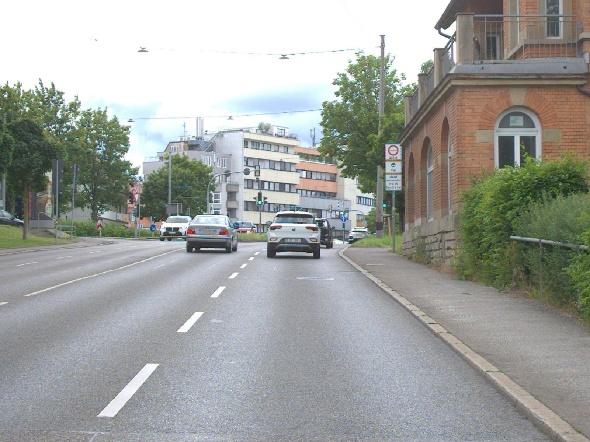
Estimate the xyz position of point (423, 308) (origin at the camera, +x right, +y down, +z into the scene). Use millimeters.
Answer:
(1924, 1311, 18977)

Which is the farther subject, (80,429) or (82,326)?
(82,326)

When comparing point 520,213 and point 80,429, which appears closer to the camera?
point 80,429

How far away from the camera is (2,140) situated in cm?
5382

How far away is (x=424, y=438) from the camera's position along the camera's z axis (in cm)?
852

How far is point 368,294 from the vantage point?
22914mm

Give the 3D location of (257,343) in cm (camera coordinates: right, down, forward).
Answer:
(-42, 136, 1405)

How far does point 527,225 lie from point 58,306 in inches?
318

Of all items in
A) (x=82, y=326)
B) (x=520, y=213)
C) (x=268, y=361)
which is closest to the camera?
(x=268, y=361)

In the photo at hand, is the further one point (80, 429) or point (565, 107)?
point (565, 107)

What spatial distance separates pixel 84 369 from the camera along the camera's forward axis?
11590 mm

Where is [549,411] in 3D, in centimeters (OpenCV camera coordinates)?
(188, 140, 931)

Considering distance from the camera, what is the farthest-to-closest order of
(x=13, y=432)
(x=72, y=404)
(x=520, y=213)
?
(x=520, y=213) → (x=72, y=404) → (x=13, y=432)

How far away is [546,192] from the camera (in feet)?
71.0

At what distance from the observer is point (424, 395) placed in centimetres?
1045

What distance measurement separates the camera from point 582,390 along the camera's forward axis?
34.0 feet

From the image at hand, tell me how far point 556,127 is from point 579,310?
11.8 metres

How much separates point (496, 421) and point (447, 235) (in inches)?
913

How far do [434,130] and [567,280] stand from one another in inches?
716

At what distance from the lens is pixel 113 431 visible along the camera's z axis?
8.62m

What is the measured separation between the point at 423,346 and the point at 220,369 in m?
3.00

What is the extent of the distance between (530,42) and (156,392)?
23.1 metres

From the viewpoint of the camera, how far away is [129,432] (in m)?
8.46
